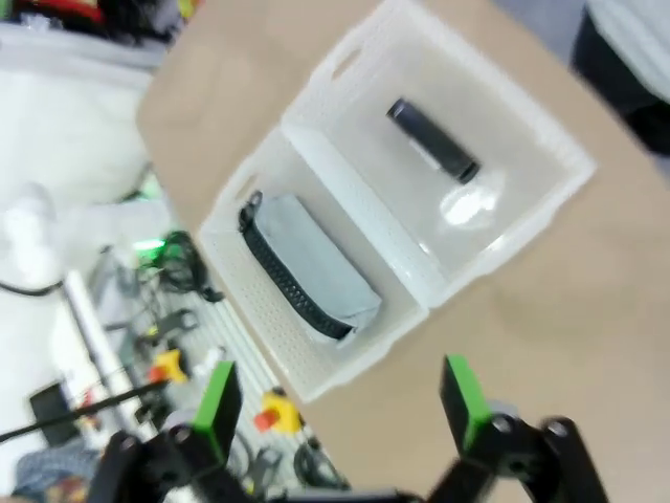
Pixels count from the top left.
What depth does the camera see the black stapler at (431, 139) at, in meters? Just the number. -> 0.39
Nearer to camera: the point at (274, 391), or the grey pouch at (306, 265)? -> grey pouch at (306, 265)
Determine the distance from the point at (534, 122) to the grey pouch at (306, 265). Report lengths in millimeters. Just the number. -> 326
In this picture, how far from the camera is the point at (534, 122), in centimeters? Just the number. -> 33
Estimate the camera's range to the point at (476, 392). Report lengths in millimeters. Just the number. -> 109
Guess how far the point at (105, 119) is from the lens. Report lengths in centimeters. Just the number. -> 156
